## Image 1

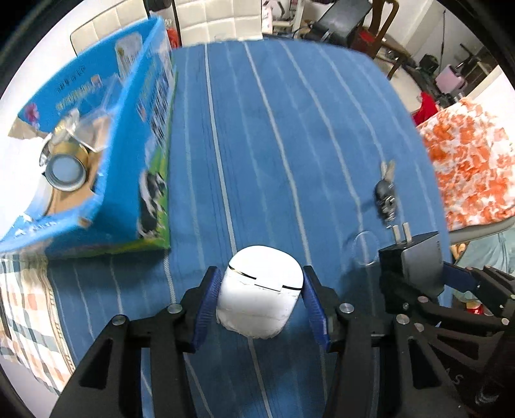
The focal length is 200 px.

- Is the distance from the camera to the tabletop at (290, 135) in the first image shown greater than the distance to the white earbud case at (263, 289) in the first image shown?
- yes
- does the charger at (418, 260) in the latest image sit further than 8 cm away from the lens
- yes
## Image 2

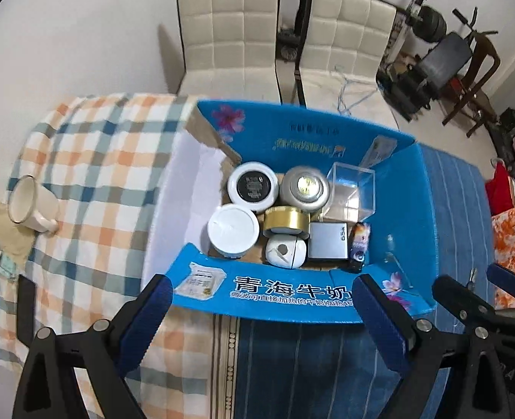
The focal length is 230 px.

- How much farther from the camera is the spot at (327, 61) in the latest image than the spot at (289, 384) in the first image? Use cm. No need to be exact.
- 71 cm
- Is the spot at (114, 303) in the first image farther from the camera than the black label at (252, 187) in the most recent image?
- no
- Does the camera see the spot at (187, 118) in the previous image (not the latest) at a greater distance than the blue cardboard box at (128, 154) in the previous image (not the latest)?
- yes
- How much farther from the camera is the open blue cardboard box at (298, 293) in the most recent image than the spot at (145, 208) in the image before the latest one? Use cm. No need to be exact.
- 14 cm
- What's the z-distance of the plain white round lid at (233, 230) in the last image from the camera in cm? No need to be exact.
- approximately 30 cm
